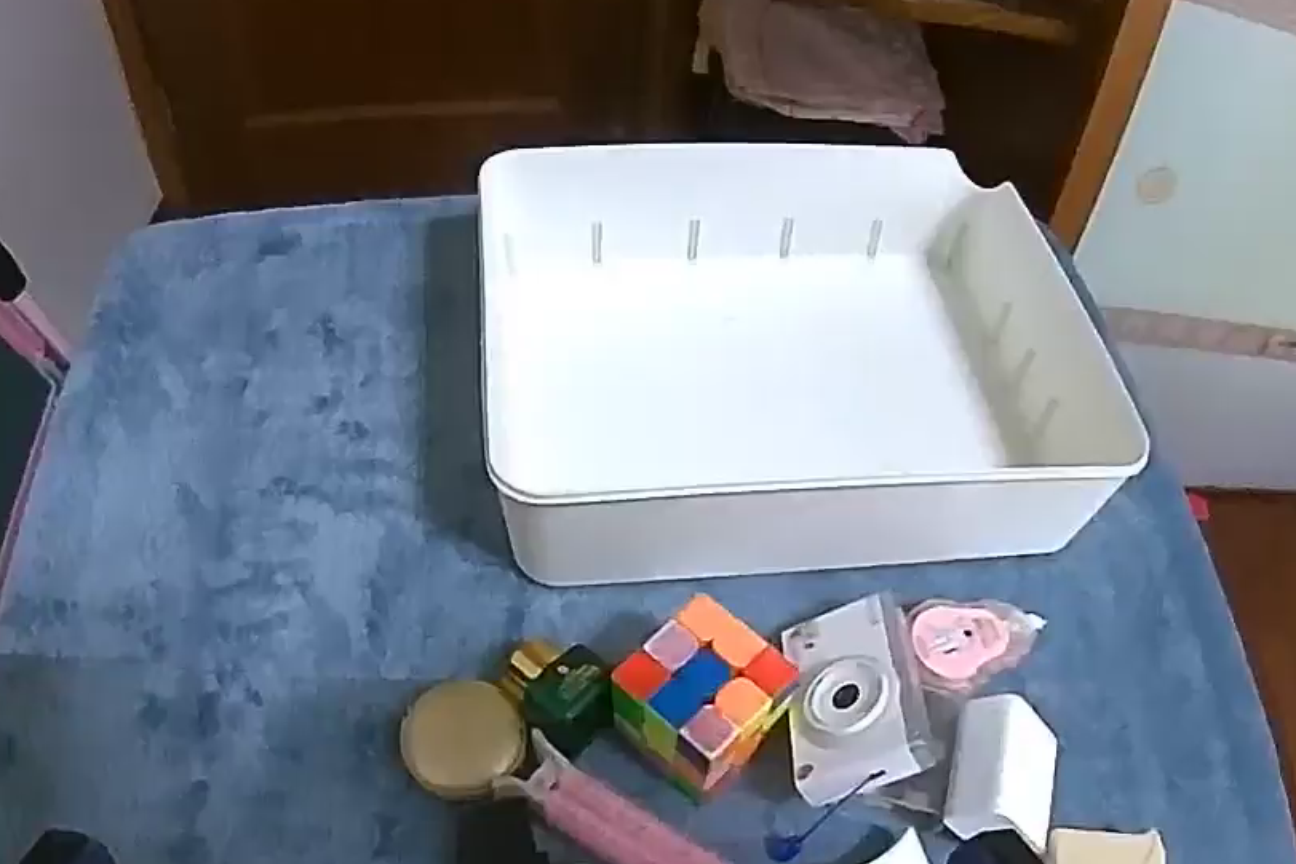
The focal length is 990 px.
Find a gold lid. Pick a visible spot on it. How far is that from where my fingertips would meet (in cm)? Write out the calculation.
Where the fingertips would meet: pixel (520, 817), depth ≈ 13.1 cm
Gold lid: pixel (464, 740), depth ≈ 40.8 cm
Forward = object depth - fingertip depth = 40.8 - 13.1 = 27.7 cm
Right of the fingertips ≈ -2.4 cm
Down from the fingertips ≈ 4.0 cm
Straight-line distance = √(forward² + right² + down²) = √(27.7² + (-2.4)² + 4.0²) = 28.1 cm
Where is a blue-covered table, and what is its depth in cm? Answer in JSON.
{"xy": [264, 708], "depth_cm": 43.4}
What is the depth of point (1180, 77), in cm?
70.5
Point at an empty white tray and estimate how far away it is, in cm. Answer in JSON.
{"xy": [839, 516], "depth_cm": 41.2}
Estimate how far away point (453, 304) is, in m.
0.567
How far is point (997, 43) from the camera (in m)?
0.887
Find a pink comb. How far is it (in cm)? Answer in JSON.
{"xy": [632, 844], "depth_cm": 37.6}
